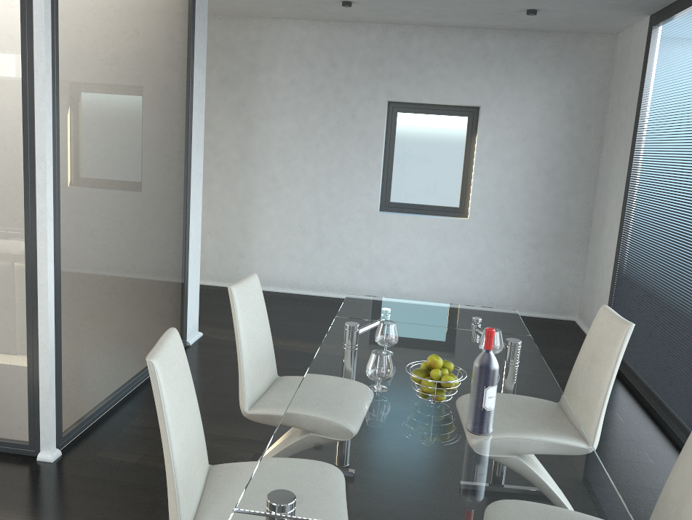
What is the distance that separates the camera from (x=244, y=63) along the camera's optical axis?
6.35m

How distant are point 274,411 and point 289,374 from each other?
176 cm

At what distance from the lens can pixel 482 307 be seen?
140 inches

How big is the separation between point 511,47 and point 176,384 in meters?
5.19

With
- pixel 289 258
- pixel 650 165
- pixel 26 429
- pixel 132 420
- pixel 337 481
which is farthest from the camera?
pixel 289 258

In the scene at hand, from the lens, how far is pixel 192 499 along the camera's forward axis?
1872 mm

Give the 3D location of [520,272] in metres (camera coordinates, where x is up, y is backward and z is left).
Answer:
(-0.13, -6.38, -1.72)

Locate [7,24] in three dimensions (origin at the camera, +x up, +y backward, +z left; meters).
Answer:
(1.00, -2.74, 1.44)

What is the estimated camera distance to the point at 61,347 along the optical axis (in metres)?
3.08

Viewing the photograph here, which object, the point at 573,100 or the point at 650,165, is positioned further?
the point at 573,100

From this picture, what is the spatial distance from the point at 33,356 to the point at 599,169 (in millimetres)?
5092

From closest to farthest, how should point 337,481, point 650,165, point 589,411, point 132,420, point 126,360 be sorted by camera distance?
point 337,481 → point 589,411 → point 132,420 → point 126,360 → point 650,165

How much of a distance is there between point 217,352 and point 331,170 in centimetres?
246

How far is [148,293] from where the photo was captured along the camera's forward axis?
13.3 feet

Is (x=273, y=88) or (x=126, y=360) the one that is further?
(x=273, y=88)

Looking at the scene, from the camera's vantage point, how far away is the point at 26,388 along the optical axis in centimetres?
303

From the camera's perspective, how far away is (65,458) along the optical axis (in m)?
3.09

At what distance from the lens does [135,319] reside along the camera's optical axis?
3902 millimetres

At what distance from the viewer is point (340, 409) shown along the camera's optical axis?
2.07 m

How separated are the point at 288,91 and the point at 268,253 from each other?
164cm

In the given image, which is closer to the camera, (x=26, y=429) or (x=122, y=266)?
(x=26, y=429)

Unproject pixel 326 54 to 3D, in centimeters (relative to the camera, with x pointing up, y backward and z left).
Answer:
(199, -624, 19)

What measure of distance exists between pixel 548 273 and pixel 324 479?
5.15 m
